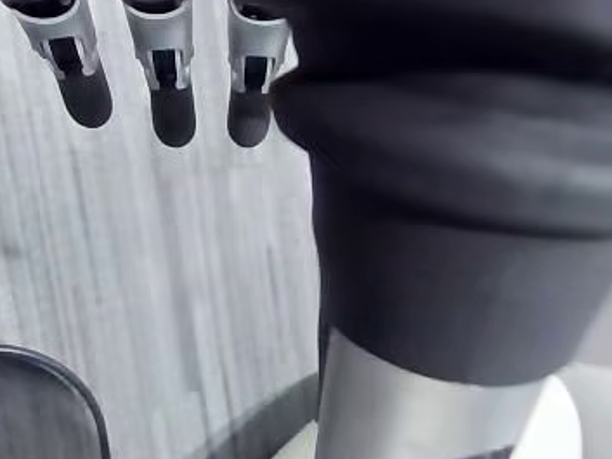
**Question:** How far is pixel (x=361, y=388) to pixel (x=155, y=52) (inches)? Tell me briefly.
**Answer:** Looks like 4.1 inches.

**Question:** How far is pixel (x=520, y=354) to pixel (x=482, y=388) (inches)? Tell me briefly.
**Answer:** Looks like 0.3 inches.

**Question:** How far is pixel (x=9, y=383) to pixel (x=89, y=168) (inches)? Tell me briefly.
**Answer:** Looks like 10.3 inches.

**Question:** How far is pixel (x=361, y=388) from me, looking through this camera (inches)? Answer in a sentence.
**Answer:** It's about 2.9 inches away.

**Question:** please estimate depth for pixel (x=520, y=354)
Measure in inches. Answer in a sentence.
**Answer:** Its depth is about 2.6 inches.

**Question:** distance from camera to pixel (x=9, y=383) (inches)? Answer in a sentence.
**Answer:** I'd estimate 22.2 inches.

